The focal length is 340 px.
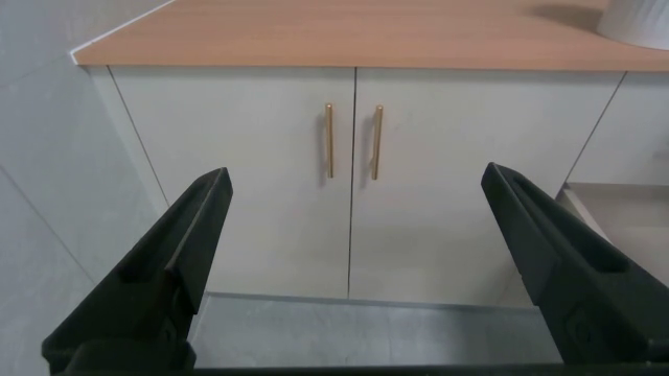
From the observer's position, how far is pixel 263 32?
0.63 meters

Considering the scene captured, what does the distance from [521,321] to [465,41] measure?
33.72 inches

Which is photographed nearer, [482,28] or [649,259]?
[482,28]

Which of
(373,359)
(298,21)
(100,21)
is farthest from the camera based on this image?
(373,359)

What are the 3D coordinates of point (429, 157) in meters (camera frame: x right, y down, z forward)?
(0.181, -0.068, 0.627)

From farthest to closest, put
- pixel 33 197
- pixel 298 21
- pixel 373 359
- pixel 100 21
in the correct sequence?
pixel 373 359, pixel 298 21, pixel 100 21, pixel 33 197

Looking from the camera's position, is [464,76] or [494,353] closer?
[464,76]

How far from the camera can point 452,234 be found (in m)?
0.76

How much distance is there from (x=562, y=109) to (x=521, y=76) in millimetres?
100

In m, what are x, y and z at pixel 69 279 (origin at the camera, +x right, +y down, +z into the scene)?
(-0.434, 0.142, 0.556)

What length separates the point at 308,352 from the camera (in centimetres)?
96.8

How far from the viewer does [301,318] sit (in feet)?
3.41

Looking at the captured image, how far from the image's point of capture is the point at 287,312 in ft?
3.45

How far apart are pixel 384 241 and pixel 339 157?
259 mm

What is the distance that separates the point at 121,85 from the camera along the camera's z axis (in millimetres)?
579

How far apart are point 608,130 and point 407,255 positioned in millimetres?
465

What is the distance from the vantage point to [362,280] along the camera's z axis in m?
0.91

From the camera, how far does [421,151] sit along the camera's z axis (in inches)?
24.45

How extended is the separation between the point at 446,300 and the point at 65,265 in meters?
0.87

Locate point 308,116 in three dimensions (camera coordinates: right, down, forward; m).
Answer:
(-0.039, -0.134, 0.590)

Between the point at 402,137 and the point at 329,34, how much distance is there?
0.23 metres

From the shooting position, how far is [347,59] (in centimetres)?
51.6

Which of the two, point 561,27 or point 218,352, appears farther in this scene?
point 218,352
